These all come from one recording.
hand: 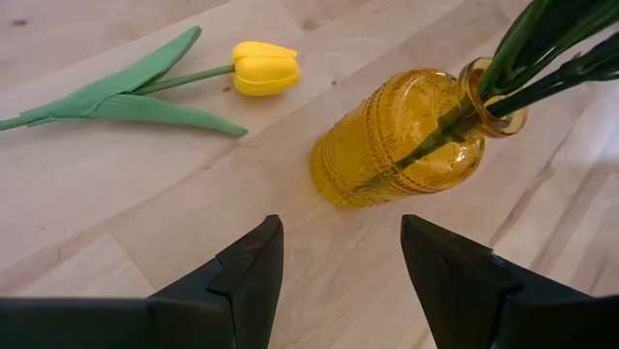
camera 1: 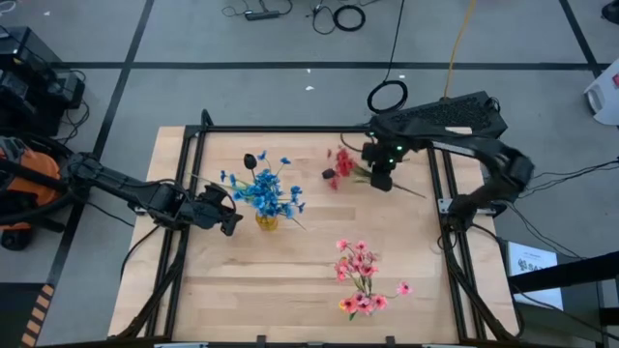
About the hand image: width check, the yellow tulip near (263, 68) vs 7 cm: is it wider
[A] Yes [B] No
[B] No
